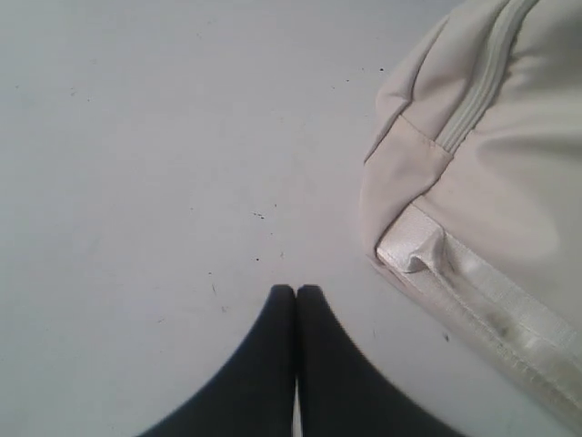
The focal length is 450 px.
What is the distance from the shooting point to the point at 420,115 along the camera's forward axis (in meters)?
0.274

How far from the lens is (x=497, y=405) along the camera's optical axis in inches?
8.85

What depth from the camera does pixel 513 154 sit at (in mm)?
232

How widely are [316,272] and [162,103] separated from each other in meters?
0.233

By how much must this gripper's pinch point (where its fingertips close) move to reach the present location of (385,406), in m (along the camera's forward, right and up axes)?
(-0.053, 0.012, 0.001)

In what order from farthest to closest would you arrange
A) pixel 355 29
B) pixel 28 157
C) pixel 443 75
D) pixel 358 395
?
1. pixel 355 29
2. pixel 28 157
3. pixel 443 75
4. pixel 358 395

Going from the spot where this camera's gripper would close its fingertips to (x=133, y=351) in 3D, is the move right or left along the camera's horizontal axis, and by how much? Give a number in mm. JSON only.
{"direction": "left", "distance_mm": 85}

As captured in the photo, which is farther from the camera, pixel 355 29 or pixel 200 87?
pixel 355 29

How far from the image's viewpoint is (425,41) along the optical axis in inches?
10.43

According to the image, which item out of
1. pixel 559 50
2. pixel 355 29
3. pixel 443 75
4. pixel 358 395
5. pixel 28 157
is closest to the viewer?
pixel 358 395

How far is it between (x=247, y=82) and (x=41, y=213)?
22.8cm

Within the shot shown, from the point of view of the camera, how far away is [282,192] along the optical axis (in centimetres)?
32.9

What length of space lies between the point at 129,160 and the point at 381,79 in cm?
26.3

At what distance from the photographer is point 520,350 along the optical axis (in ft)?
0.716

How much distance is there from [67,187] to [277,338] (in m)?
0.293

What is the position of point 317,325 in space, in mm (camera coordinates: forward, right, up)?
(93, 6, -26)

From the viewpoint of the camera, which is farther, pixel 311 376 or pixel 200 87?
pixel 200 87

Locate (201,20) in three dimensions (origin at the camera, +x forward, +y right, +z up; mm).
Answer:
(560, -110, 221)

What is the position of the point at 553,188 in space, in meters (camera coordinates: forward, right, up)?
(0.215, 0.125, 0.005)

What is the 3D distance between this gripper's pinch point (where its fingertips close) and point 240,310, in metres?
0.146

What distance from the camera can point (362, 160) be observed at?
35.7cm

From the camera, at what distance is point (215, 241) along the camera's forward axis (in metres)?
0.295

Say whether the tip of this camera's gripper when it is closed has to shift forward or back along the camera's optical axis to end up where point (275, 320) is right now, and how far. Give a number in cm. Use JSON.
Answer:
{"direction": "back", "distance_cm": 2.4}

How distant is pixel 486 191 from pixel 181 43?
393 mm

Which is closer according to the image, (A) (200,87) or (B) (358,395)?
(B) (358,395)

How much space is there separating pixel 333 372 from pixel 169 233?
0.787 feet

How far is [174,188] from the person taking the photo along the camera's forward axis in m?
0.330
